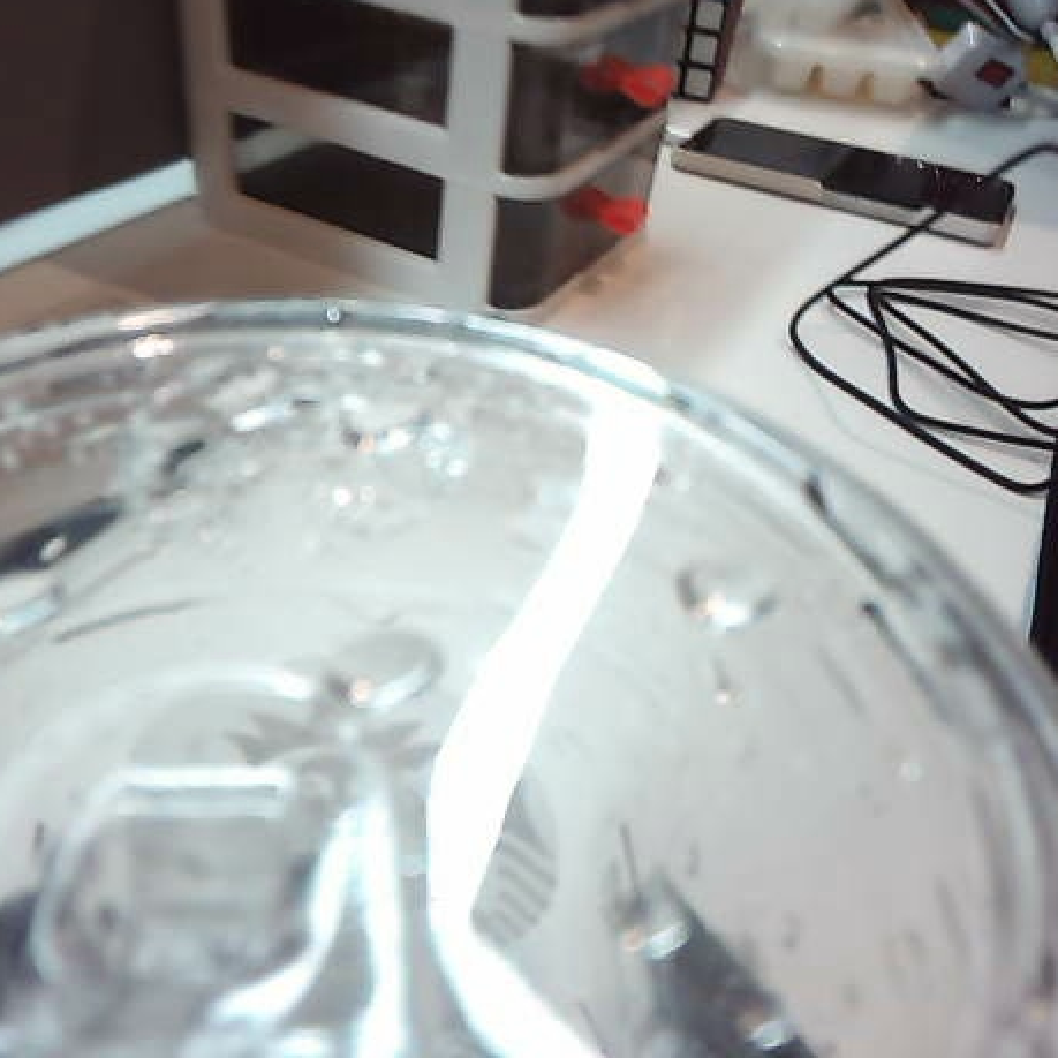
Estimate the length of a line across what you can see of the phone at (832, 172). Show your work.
Real size ≈ 16.1 cm
Edges: (688, 138), (1011, 216)
Apparent size = √((1011 - 688)² + (216 - 138)²) = 332 px
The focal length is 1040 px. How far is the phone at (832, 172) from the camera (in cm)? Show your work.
Distance from the camera = focal length × real size / apparent size = 1040 × 16.1 / 332 = 50.4 cm
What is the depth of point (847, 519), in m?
0.312
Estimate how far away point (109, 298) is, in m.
0.384
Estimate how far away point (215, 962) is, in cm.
18.7
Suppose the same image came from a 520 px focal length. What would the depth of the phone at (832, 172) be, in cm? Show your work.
Distance from the camera = focal length × real size / apparent size = 520 × 16.1 / 332 = 25.2 cm
